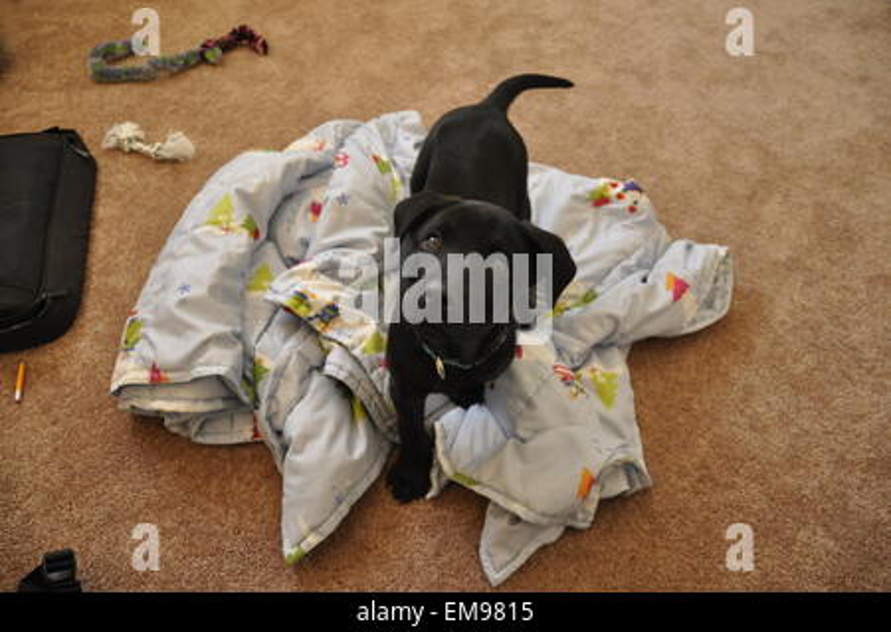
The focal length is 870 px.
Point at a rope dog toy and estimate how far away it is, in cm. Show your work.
Pixel: (167, 62)
Opposite edges: (90, 70), (266, 42)
Size in the image = sqrt((266 - 90)^2 + (70 - 42)^2) = 178 px
Actual size ≈ 29.6 cm
Depth = focal length * actual size / size in the image = 870 * 29.6 / 178 = 144.7 cm
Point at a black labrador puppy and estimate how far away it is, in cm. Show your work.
Pixel: (462, 222)
Opposite edges: (410, 500), (501, 84)
Size in the image = sqrt((501 - 410)^2 + (500 - 84)^2) = 426 px
Actual size ≈ 44.1 cm
Depth = focal length * actual size / size in the image = 870 * 44.1 / 426 = 90.1 cm
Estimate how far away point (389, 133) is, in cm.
129.4
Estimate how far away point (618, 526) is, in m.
0.95
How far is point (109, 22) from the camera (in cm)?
153.3
